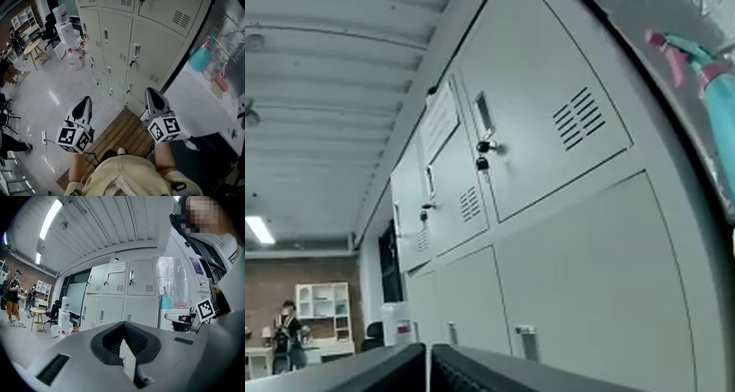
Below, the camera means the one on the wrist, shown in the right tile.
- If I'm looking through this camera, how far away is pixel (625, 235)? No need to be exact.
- about 0.3m
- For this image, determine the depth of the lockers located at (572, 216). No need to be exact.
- about 0.3m
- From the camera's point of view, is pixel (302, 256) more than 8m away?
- no
